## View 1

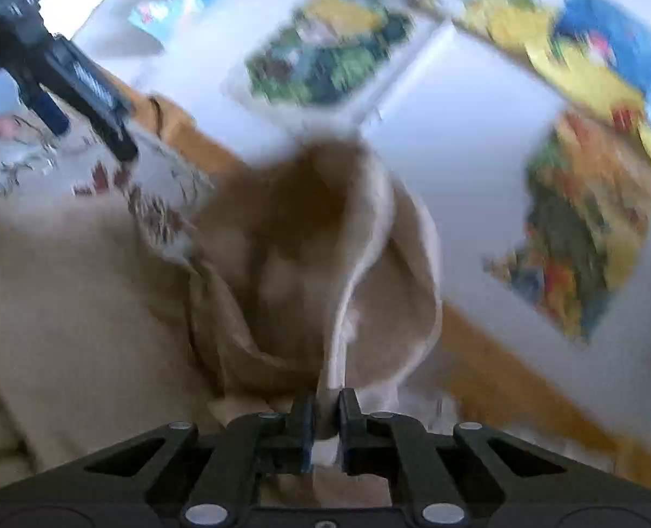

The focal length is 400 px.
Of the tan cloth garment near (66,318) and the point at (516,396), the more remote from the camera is the point at (516,396).
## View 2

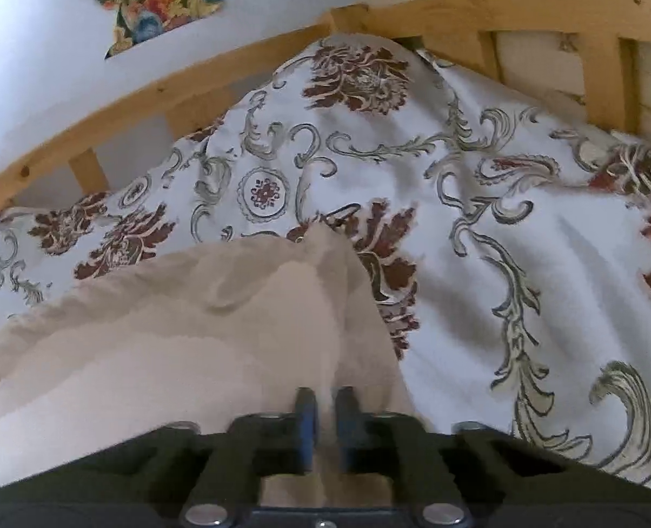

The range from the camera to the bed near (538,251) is 19.1 cm.
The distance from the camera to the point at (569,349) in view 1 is 58.4 cm.
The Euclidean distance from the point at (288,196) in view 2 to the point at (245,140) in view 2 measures 14.9 cm.
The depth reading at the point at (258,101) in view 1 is 75.7 cm.
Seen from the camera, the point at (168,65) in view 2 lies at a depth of 64.0 cm.
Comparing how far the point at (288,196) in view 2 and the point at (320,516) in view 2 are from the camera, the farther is the point at (288,196) in view 2.
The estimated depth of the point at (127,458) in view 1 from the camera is 7.0 cm.
